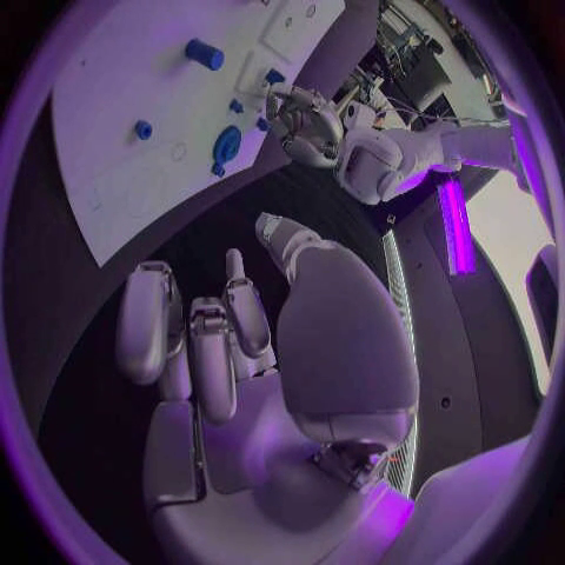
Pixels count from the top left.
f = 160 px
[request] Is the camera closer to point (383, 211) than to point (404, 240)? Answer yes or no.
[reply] no
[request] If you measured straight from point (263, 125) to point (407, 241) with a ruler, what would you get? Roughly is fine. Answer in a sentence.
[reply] That's roughly 242 centimeters.
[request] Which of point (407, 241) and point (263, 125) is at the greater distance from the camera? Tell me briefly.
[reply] Point (407, 241).
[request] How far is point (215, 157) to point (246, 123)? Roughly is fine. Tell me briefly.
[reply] Straight line: 9 centimeters.
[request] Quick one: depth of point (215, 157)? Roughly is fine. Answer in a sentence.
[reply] Point (215, 157) sits about 23 centimeters away.
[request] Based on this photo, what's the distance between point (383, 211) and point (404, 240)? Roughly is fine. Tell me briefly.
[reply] Looks like 54 centimeters.
